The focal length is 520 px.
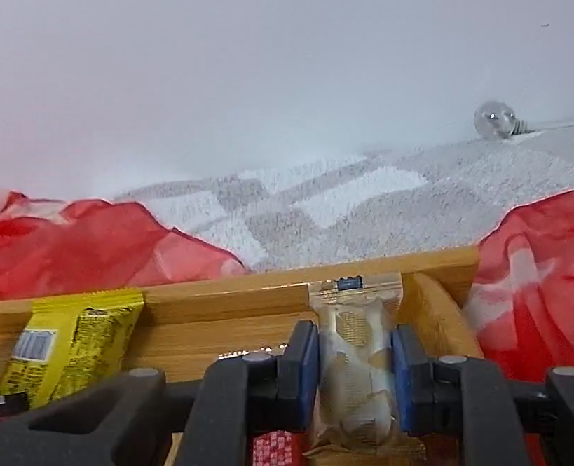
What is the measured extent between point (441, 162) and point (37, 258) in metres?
0.314

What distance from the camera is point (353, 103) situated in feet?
1.358

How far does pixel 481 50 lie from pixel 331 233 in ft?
0.651

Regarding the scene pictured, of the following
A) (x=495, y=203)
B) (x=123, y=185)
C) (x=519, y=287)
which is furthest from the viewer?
(x=123, y=185)

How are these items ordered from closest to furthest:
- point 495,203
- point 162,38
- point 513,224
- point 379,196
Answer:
1. point 513,224
2. point 495,203
3. point 379,196
4. point 162,38

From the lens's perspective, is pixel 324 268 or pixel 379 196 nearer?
pixel 324 268

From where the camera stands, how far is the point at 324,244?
0.300 m

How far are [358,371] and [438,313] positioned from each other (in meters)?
0.066

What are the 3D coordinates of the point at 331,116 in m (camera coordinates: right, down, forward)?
(0.036, -0.096, 0.423)

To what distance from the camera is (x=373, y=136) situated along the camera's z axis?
428 mm

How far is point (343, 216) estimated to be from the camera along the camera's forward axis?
320 mm

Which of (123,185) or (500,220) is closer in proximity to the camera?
(500,220)

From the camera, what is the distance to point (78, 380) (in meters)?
0.209

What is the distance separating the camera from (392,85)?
399 mm

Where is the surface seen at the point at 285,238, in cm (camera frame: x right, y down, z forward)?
(-0.1, 0.3, 31.3)

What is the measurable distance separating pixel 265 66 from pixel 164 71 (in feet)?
0.292

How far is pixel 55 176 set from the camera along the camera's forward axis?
19.76 inches

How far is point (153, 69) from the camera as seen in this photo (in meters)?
0.421

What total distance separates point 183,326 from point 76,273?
0.137 meters

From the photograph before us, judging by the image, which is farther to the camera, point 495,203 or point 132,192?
point 132,192

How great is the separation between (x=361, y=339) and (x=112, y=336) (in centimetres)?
14.2

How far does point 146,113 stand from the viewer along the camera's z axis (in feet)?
1.467

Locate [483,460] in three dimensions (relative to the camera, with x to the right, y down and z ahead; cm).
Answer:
(2.5, 3.1, 6.1)
